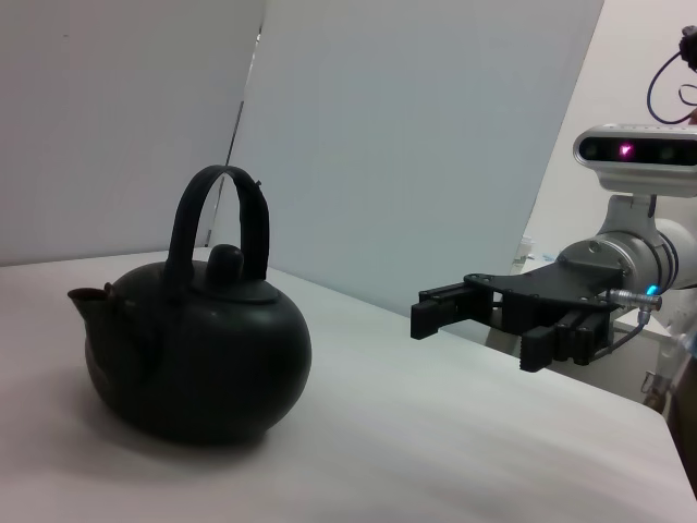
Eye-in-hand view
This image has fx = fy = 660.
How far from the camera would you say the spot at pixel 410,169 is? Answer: Roughly 829 mm.
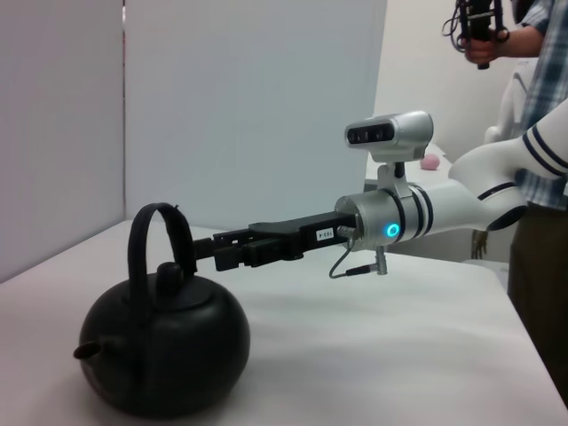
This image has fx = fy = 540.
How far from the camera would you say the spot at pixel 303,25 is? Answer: Roughly 804 mm.
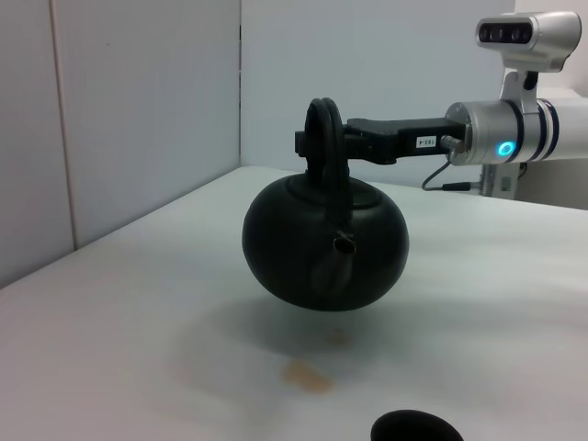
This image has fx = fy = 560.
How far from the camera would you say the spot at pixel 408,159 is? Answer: Roughly 877 mm.
